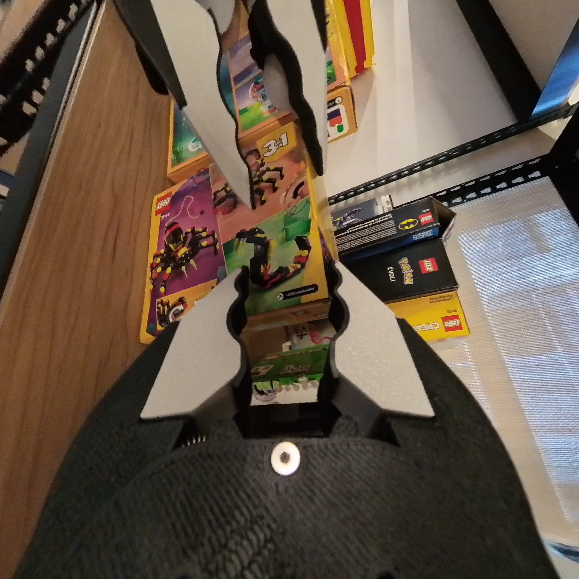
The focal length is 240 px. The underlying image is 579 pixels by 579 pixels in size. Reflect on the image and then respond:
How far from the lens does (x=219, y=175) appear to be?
197 millimetres

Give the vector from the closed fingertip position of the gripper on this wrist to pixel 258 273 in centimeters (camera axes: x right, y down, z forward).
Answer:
(-1.8, 0.3, 0.1)

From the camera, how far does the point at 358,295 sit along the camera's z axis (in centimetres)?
10.7

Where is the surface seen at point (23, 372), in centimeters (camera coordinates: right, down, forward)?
(-14.4, 4.5, 13.1)

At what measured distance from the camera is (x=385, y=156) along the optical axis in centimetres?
74.1

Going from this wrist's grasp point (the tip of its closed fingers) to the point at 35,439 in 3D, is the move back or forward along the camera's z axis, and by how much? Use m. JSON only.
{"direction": "back", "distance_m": 0.024}

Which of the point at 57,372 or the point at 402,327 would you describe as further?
the point at 57,372

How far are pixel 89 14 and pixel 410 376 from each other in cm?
40.3

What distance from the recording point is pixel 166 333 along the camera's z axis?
8.7cm

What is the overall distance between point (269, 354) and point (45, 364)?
0.24 m

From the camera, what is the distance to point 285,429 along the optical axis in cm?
27.6

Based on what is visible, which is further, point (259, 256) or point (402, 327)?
point (259, 256)

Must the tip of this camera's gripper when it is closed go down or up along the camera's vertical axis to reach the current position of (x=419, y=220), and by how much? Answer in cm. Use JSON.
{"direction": "up", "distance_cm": 8.2}

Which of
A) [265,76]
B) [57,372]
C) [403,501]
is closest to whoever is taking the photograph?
[403,501]

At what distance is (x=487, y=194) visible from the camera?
58.4 centimetres

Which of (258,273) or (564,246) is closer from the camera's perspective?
(258,273)

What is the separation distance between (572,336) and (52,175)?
0.79 m

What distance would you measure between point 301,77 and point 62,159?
0.17 metres

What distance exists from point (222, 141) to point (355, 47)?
97.7 centimetres

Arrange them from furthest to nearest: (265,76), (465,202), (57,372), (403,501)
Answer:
(465,202) > (265,76) > (57,372) > (403,501)

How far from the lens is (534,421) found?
471mm

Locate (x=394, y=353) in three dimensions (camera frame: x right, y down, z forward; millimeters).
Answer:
(34, 21, 79)

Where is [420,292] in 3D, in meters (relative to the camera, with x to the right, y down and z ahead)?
(0.181, 0.004, 0.336)

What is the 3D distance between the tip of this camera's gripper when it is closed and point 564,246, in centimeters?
67.1

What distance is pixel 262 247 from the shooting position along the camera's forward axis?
0.16 metres

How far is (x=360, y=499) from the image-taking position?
4.5 cm

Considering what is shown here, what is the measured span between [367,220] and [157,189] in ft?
0.92
